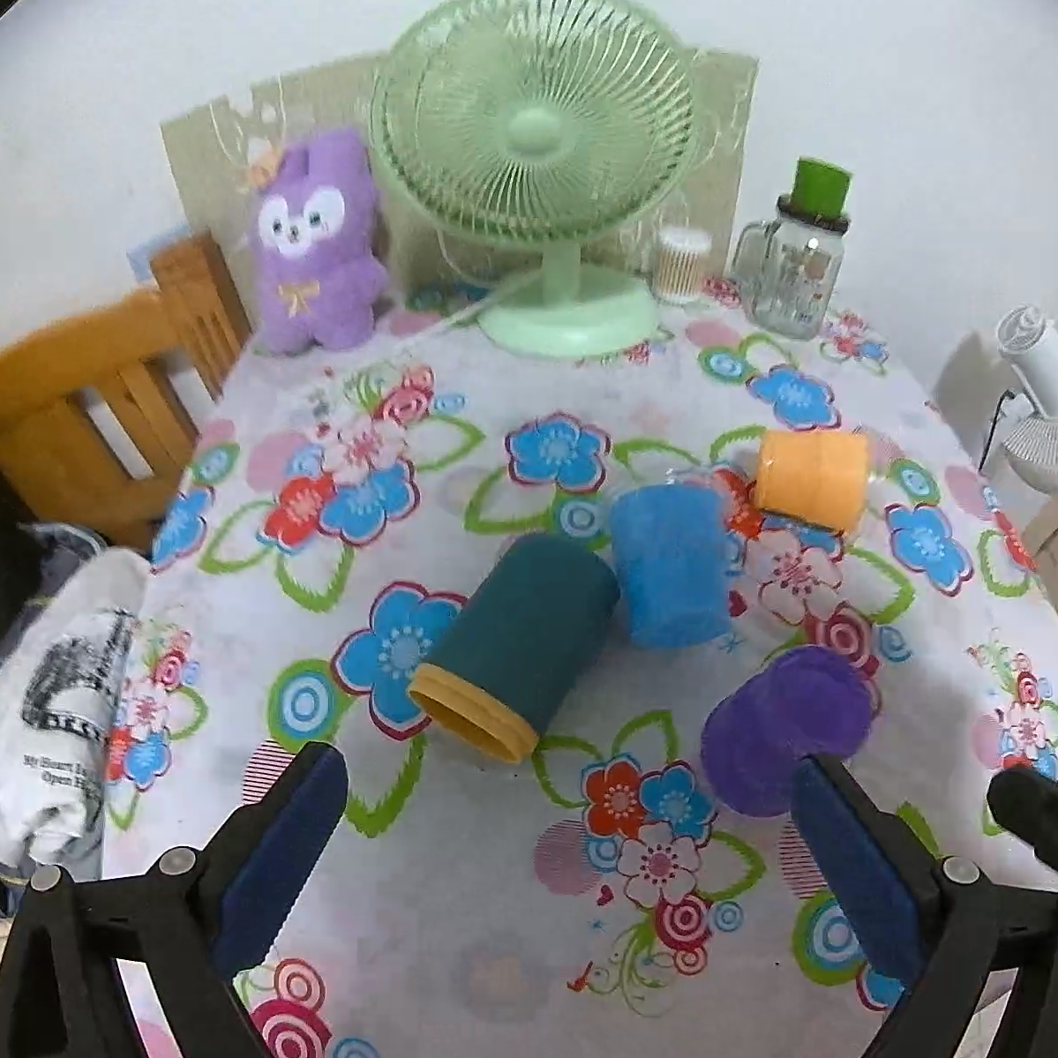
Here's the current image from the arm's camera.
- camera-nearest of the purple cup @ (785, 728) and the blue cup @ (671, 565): purple cup
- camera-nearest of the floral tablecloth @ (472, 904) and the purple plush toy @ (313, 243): floral tablecloth
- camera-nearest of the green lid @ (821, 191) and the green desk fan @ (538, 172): green desk fan
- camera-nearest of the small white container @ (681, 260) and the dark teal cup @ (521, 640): dark teal cup
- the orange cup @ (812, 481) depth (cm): 30.6
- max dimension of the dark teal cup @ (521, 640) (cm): 11.5
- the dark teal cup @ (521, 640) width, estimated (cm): 6.4
